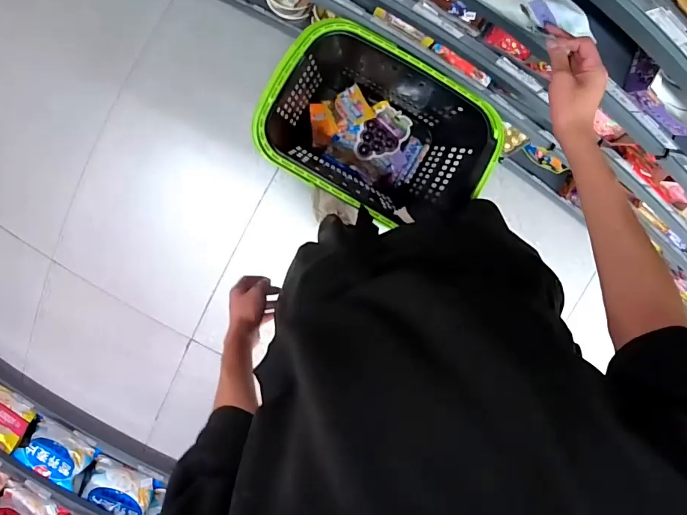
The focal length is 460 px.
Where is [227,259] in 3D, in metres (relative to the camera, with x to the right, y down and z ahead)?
(-0.370, 0.006, 1.444)

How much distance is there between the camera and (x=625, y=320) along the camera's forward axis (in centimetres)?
35.7

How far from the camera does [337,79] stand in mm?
1362

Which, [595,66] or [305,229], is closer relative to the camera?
[595,66]

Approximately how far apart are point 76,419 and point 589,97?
186.6cm

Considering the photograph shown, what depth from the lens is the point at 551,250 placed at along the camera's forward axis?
5.107 feet

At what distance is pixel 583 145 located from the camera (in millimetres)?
427

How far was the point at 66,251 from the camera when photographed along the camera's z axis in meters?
1.39

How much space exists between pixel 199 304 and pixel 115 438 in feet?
2.20

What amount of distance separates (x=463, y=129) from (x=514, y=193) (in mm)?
310

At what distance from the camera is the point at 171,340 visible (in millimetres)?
1496

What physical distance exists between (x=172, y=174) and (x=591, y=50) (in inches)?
48.94

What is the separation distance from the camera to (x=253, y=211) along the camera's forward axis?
1405 millimetres

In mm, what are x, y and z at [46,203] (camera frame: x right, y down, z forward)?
(-1024, -192, 1341)

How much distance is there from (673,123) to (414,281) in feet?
1.87

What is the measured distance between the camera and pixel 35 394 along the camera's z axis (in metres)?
1.45

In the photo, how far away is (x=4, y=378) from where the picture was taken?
141.9 centimetres

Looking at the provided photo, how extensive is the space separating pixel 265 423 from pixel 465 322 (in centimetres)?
17.8

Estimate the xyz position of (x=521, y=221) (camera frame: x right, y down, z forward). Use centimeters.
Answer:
(61.3, -12.5, 150.2)
